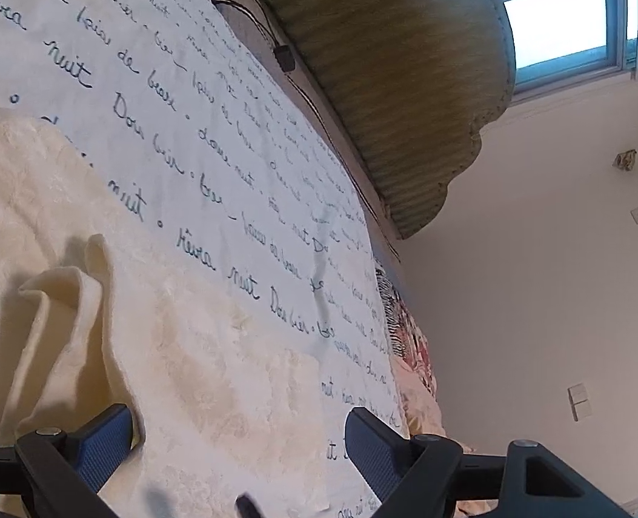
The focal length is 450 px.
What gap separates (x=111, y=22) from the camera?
292 mm

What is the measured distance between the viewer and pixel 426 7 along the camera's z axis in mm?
1360

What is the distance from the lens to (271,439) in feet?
1.008

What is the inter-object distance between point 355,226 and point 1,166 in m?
0.774

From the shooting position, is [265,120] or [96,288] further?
[265,120]

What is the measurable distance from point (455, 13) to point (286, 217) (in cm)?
131.9

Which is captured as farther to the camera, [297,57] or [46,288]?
[297,57]

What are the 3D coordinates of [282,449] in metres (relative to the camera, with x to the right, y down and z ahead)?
(-0.025, 0.142, 0.319)

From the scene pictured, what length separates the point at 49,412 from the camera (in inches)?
5.30

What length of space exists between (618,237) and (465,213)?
0.897m

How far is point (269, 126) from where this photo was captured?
1.938 ft

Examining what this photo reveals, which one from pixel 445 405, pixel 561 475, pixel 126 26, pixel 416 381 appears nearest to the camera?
pixel 561 475

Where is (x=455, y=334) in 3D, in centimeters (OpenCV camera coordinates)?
(69.7, 36.3, 220.1)

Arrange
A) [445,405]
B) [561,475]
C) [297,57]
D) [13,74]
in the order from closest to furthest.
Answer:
[561,475], [13,74], [297,57], [445,405]

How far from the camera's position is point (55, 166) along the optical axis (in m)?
0.180

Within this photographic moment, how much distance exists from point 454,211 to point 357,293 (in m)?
1.901

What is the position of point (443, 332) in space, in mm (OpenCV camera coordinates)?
(640, 358, 2242)

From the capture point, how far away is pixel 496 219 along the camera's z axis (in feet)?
7.848

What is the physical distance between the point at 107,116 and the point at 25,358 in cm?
17.3

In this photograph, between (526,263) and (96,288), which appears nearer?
(96,288)

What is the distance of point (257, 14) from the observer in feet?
3.514

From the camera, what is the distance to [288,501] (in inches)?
11.97

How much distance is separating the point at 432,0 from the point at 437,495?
161.8cm
